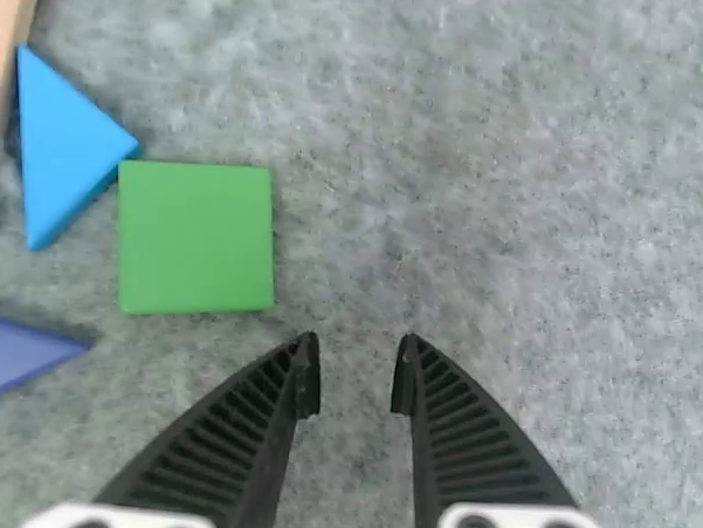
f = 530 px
Operator: Can you tell me whether the grey counter near (502,162) or the green square near (194,234) is closer to the camera?
Robot: The green square
Operator: From this vantage point, how far off is the purple triangle near (11,352)?
Robot: 11.6 cm
Operator: Is the point at (636,194) more remote from the camera than the point at (147,221)? Reply YES or NO.
Robot: YES
Operator: I'm wondering how far the purple triangle near (11,352) is from the green square near (194,234).
Robot: 4.7 cm
Operator: Estimate how far from the lens the blue triangle near (63,139) is.
Robot: 12.3 cm
Operator: Depth estimate for the point at (305,396), please.
Robot: 11.3 cm
Operator: How far is the point at (367,109) located from the blue triangle near (63,139)?
Robot: 8.0 cm
